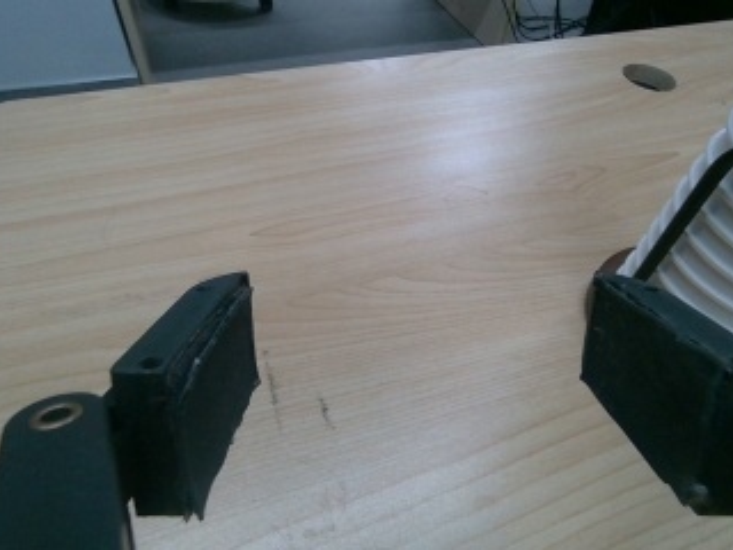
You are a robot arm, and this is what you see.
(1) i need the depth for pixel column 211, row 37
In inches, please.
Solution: approx. 63.3 in
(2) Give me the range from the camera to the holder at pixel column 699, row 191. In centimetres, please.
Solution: approx. 18.9 cm
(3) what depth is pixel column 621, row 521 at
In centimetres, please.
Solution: approx. 20.2 cm
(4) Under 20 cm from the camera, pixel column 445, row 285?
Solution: nope
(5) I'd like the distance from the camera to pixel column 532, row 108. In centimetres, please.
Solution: approx. 39.8 cm
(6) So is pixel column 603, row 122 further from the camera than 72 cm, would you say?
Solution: nope
